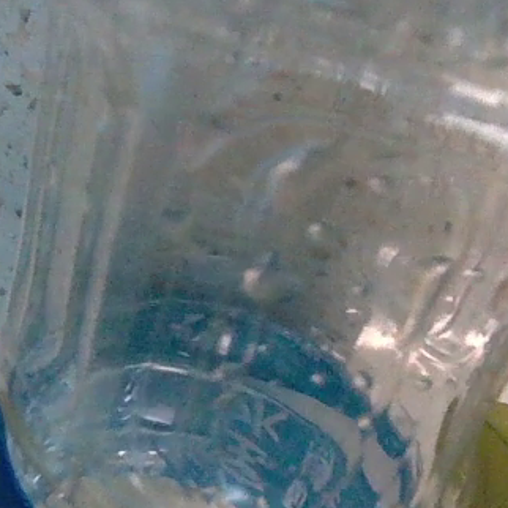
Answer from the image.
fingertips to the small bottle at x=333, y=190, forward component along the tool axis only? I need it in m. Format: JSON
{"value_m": 0.027}
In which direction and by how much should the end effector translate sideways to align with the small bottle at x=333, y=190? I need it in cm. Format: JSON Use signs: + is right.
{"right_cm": 2.0}
